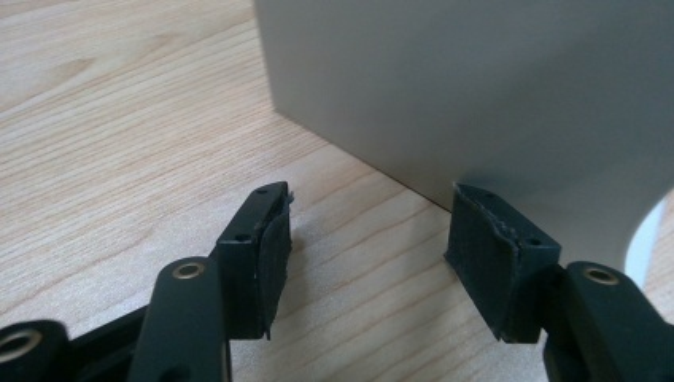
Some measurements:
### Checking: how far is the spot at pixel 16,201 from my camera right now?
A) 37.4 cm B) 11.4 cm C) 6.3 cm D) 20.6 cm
B) 11.4 cm

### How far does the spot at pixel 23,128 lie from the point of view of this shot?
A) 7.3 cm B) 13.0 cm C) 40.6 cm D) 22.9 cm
B) 13.0 cm

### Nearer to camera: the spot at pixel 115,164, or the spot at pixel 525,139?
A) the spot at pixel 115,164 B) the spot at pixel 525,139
B) the spot at pixel 525,139

